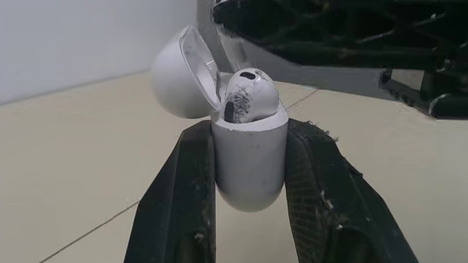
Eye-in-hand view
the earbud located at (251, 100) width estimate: 1.3 centimetres
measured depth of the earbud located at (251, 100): 8.1 centimetres
